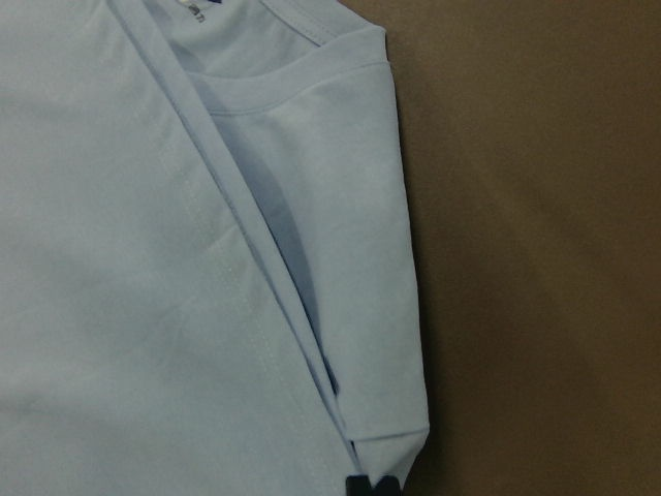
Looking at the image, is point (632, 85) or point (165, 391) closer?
point (632, 85)

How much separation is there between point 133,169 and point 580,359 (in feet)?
0.724

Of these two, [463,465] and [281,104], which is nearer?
[463,465]

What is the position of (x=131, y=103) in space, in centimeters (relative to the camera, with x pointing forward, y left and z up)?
(24.6, 10.3, 7.3)

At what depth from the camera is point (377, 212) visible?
202 millimetres

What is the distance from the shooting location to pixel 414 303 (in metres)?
0.185

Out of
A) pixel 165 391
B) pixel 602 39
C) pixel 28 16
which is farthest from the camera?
pixel 28 16

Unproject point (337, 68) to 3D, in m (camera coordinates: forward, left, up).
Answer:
(0.221, -0.002, 0.082)

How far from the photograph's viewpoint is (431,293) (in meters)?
0.201

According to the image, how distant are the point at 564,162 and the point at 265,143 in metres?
0.131

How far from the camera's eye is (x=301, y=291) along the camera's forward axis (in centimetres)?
21.2

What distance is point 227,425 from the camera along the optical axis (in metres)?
0.210

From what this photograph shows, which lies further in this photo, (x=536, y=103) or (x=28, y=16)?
(x=28, y=16)

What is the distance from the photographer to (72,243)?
246mm

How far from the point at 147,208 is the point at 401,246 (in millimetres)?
129

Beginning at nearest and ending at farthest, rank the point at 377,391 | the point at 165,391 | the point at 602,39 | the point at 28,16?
the point at 377,391 < the point at 602,39 < the point at 165,391 < the point at 28,16

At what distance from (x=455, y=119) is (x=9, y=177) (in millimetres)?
237

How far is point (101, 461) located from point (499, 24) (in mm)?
270

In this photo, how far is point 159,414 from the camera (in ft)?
0.727

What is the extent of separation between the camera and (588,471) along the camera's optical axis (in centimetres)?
18.0

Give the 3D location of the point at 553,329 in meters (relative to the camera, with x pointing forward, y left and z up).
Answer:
(0.189, -0.087, -0.033)

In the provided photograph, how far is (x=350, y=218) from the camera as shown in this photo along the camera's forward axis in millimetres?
205

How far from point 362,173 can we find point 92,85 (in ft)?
0.511
